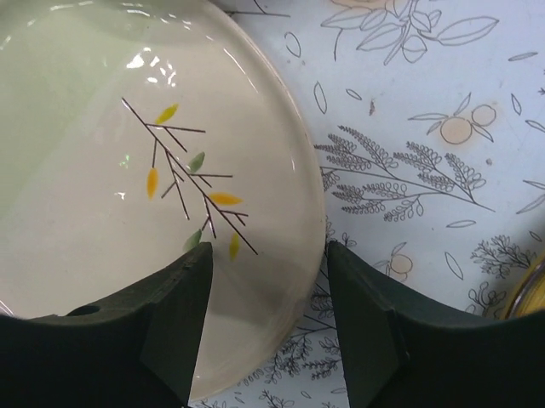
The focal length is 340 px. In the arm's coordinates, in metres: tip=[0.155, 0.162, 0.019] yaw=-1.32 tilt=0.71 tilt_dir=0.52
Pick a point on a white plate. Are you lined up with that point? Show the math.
White plate: pixel (83, 229)
Where the gripper would land, going straight down: (272, 247)
Gap right in the picture ≈ -0.099 m
Gap up in the picture ≈ 0.005 m
Picture right, in the arm's axes = (cos(yaw), sin(yaw)) = (cos(-1.32), sin(-1.32)) = (0.248, -0.969)
Picture up, in the arm's axes = (-sin(yaw), cos(yaw)) = (0.969, 0.248)
Move = gap right * picture right + gap up * picture up = -0.099 * (0.248, -0.969) + 0.005 * (0.969, 0.248) = (-0.020, 0.097) m
Target = tip + move = (0.155, 0.162) + (-0.020, 0.097) = (0.135, 0.259) m
Length of the move = sqrt((-0.020)^2 + 0.097^2) = 0.099 m
Lined up (within 0.02 m)? 0.099 >= 0.02, so no
